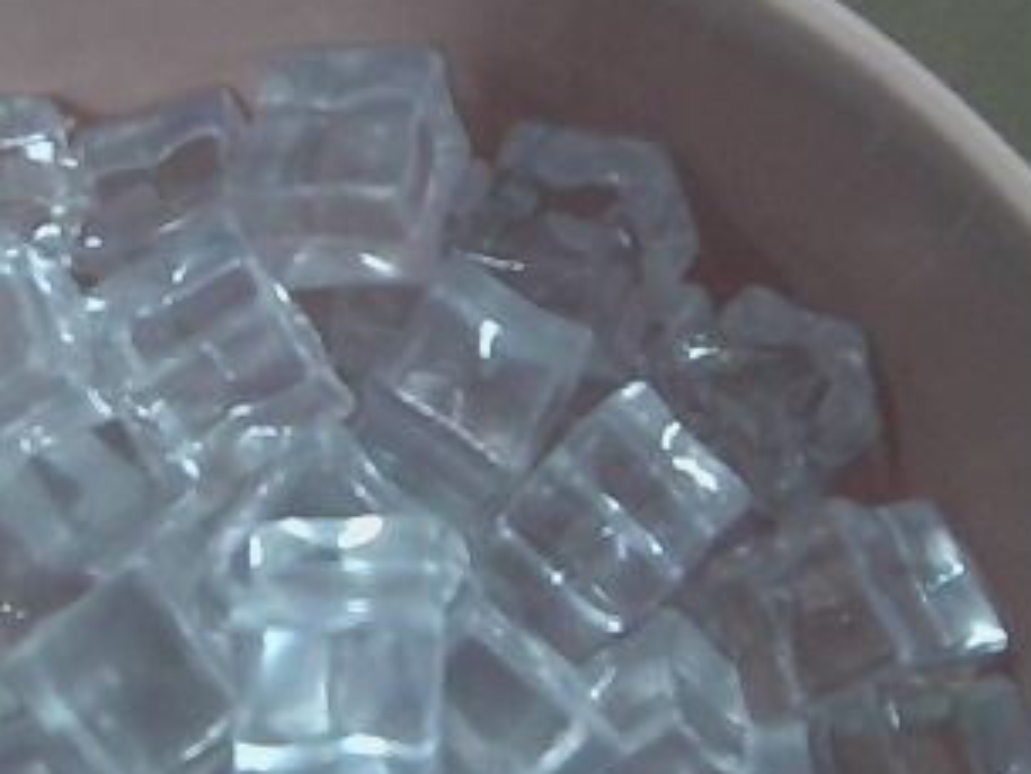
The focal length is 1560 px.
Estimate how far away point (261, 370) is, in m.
0.185
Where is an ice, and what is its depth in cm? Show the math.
Pixel: (349, 167)
Endpoints: (230, 174), (469, 159)
Size in pixels = sqrt((469 - 230)**2 + (174 - 159)**2) = 239 px
True size ~ 2.9 cm
Depth = focal length * true size / size in pixels = 1560 * 2.9 / 239 = 18.9 cm
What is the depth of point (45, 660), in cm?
18.2
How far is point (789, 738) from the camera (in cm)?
18.3
